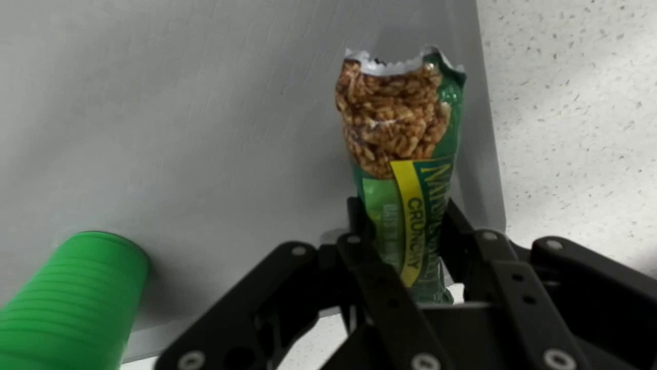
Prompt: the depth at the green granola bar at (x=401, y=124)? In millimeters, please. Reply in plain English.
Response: Looks like 122 millimeters.

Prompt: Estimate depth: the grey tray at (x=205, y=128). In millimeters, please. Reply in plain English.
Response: Maybe 203 millimeters.

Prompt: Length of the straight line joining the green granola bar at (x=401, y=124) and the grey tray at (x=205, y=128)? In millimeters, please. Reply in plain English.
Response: Looks like 123 millimeters.

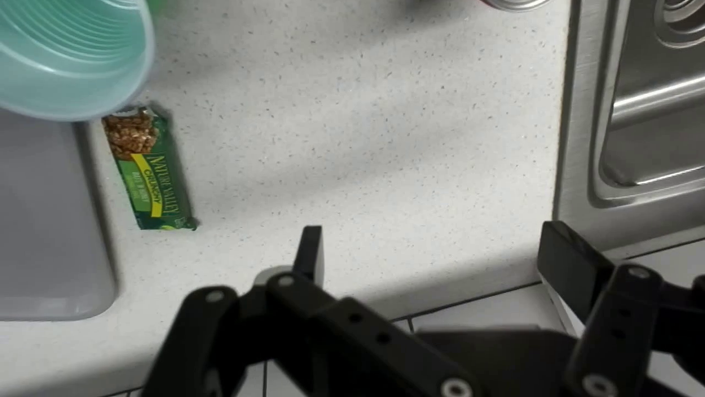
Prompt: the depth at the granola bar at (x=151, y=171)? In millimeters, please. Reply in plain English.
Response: Looks like 315 millimeters.

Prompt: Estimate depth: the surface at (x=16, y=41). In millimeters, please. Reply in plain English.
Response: Maybe 192 millimeters.

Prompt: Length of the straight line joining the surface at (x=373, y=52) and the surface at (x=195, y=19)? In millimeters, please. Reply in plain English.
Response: Looks like 126 millimeters.

